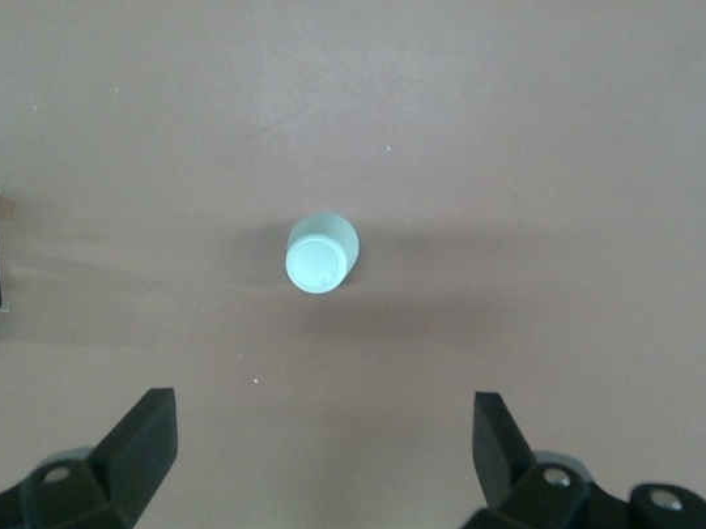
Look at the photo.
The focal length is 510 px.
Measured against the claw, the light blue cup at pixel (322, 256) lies left.
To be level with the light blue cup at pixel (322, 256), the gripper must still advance 29.8cm.
